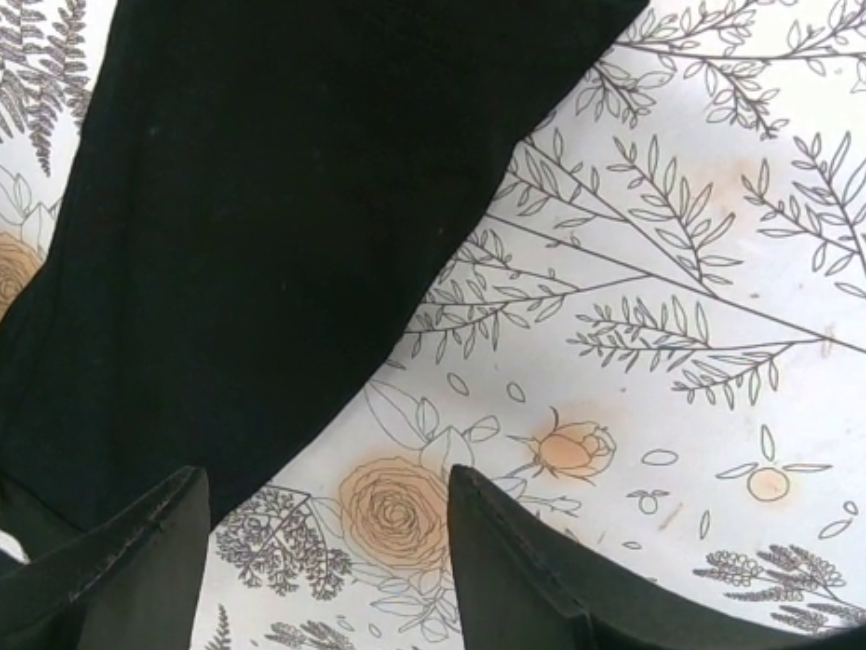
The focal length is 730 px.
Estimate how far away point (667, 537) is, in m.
0.193
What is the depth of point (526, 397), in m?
0.193
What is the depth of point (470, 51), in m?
0.159
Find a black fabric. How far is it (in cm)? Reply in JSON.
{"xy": [315, 107], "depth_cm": 17.5}
